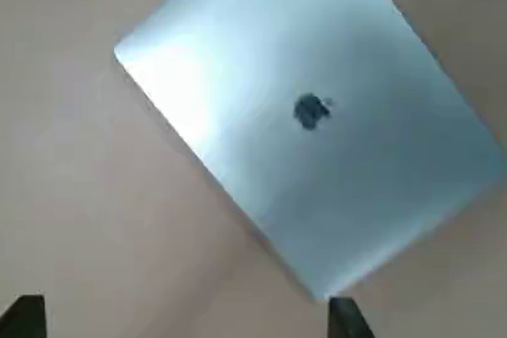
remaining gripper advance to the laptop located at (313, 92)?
27.8 cm
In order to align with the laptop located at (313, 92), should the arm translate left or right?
Right
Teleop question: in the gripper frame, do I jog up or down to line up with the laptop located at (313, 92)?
Up
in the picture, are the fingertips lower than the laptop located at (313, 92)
Yes
